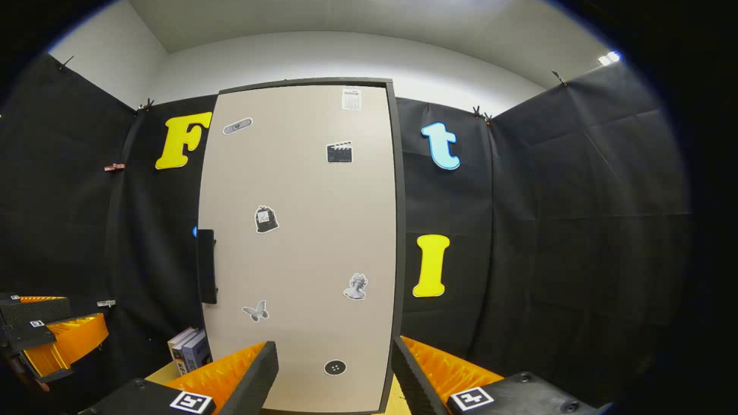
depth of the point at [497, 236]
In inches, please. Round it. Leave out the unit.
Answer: 39
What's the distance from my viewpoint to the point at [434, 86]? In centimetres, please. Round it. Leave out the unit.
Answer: 118
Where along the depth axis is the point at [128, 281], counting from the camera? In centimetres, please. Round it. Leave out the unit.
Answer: 60
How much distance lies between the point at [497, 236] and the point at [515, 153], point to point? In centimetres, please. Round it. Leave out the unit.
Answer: 42
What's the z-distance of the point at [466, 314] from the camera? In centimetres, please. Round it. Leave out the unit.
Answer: 98
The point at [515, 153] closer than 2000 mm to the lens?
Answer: Yes.
